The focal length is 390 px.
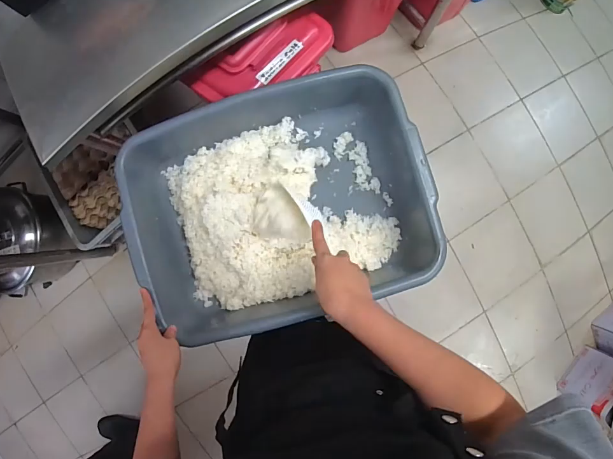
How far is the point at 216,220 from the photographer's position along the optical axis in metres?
0.668

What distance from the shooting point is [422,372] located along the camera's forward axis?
37.6cm

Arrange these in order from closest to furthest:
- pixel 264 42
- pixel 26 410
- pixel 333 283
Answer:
pixel 333 283 < pixel 264 42 < pixel 26 410

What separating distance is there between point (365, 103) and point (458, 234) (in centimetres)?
85.0

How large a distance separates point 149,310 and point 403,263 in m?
0.452

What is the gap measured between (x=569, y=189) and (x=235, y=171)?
4.494 ft

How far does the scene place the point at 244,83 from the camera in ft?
2.556

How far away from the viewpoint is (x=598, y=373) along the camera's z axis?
3.867 ft

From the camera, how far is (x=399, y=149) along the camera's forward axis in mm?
664

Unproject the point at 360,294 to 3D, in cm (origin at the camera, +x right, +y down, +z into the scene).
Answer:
(6.8, 8.2, 48.5)

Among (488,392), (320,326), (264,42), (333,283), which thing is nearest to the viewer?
(488,392)

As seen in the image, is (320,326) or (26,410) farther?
(26,410)

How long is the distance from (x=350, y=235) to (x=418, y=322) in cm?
81.3

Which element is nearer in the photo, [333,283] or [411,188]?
[333,283]

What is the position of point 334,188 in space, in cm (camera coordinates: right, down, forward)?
(5.3, -7.8, 74.6)

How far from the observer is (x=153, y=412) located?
439mm

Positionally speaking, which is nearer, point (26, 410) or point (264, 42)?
point (264, 42)

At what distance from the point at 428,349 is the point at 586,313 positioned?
1.438 metres

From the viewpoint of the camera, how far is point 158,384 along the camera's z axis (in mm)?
472

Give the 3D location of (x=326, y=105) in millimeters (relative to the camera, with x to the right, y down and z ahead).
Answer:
(37, -231, 705)

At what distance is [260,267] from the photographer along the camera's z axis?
69.8cm

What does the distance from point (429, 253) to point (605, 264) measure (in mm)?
1329

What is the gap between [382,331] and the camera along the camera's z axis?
0.430m
